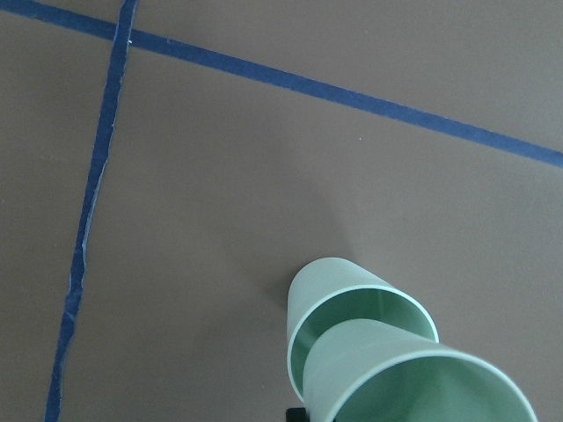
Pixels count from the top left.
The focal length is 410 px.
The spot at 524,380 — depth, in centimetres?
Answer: 31.0cm
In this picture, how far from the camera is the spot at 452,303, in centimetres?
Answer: 29.3cm
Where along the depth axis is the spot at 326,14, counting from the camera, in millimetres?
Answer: 250mm
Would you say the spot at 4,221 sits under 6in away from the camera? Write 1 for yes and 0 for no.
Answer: 0
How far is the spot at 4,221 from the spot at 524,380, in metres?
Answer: 0.382m
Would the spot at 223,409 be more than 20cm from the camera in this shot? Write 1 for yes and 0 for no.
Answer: 1
